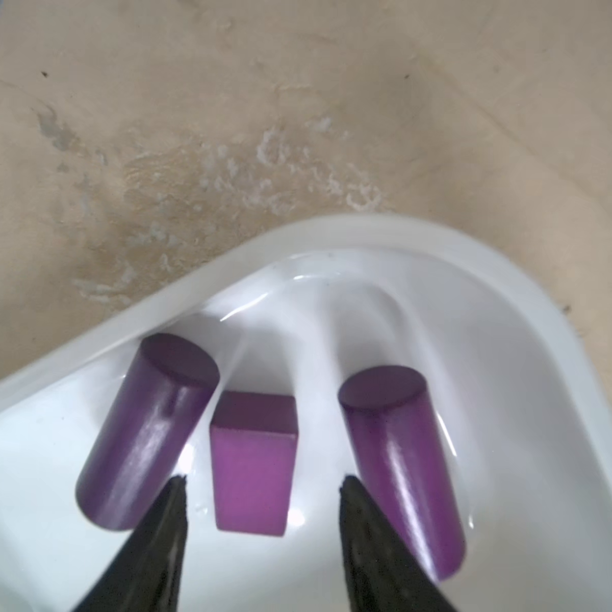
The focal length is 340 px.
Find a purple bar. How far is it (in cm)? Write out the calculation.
Pixel: (252, 465)
Endpoints: (211, 459), (294, 466)
Size in the image = sqrt((294 - 211)^2 + (466 - 459)^2) = 83 px
Actual size ≈ 2.8 cm
Depth = focal length * actual size / size in the image = 340 * 2.8 / 83 = 11.5 cm
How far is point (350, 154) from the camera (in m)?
0.121
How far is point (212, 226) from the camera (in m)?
0.128
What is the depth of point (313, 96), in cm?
11.9
